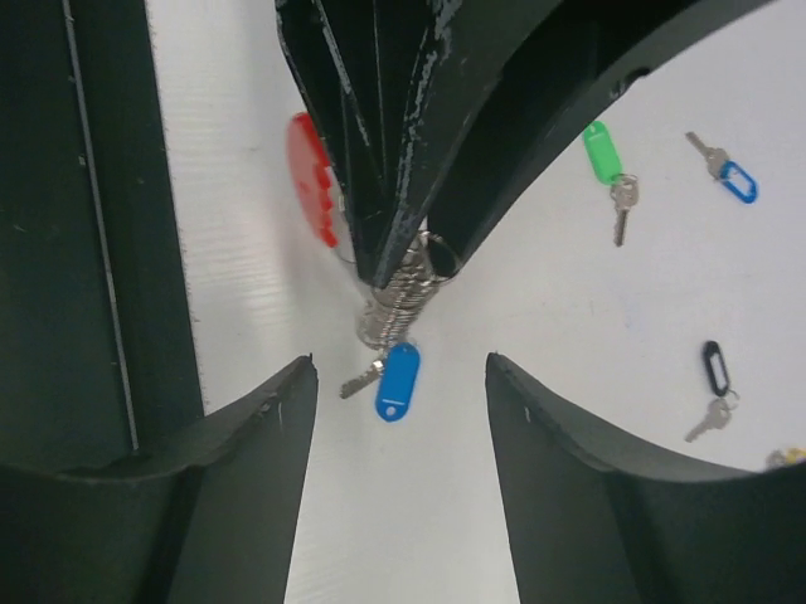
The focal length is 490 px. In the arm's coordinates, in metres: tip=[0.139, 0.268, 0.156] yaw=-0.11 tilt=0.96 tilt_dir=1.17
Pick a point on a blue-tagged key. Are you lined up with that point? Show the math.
Blue-tagged key: at (399, 379)
Spot straight below the gripper: (309, 343)
Error right in the picture: about 0.052 m
Error up in the picture: about -0.022 m
Picture right, in the arm's axes = (cos(yaw), sin(yaw)) = (cos(-0.11), sin(-0.11)) = (0.994, -0.110)
Picture up, in the arm's axes = (-sin(yaw), cos(yaw)) = (0.110, 0.994)
Move = error right * picture right + error up * picture up = 0.052 * (0.994, -0.110) + (-0.022) * (0.110, 0.994) = (0.049, -0.028) m
New position = tip + move = (0.139, 0.268) + (0.049, -0.028) = (0.188, 0.240) m
Length of the move = sqrt(0.049^2 + (-0.028)^2) = 0.056 m
Lined up (within 0.02 m)? 0.056 >= 0.02, so no
